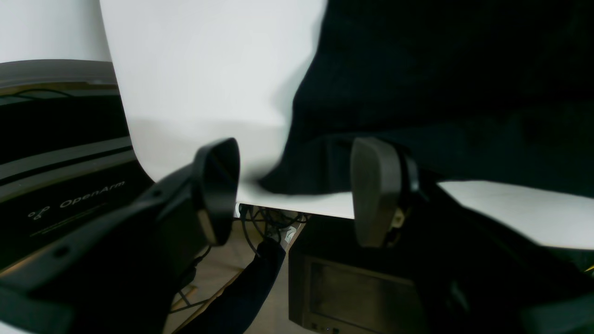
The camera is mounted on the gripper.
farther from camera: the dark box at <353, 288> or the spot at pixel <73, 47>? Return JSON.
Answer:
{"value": "dark box at <353, 288>"}
